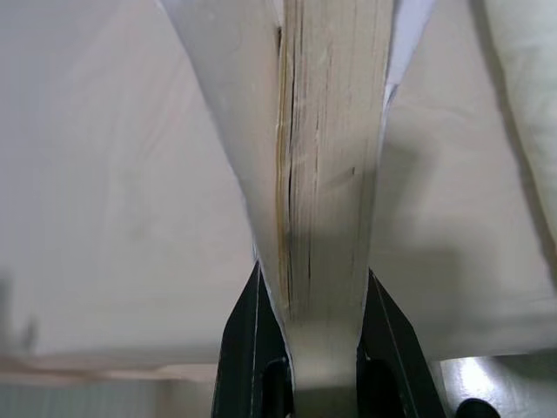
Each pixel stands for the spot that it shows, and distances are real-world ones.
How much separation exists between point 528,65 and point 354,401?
274mm

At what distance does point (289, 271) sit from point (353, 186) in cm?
2.0

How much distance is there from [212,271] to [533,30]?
30.1 cm

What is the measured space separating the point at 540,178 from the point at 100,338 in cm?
40.2

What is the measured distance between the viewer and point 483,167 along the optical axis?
248 millimetres

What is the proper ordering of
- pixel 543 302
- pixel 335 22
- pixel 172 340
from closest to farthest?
pixel 335 22 < pixel 543 302 < pixel 172 340

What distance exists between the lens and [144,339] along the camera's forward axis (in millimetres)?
335

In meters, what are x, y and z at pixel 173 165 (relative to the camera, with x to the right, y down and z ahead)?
(-0.112, -0.039, 0.369)

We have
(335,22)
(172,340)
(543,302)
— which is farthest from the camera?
(172,340)

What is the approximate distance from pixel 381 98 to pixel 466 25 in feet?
0.944

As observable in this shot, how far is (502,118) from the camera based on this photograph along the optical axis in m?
0.252

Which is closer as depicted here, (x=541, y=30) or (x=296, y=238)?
(x=296, y=238)

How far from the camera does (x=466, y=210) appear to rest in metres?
0.245

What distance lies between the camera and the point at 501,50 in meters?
0.266

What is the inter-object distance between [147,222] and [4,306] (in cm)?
22.0

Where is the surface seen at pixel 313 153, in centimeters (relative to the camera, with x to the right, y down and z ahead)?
(0.6, -0.9, 6.5)

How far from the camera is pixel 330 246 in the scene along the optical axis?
66 millimetres

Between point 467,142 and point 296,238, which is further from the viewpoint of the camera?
point 467,142

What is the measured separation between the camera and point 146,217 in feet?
1.191

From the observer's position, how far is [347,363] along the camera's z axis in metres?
0.069

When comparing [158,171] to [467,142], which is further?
[158,171]

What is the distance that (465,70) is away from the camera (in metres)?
0.274

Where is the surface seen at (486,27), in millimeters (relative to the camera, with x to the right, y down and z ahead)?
(163, -138, 277)
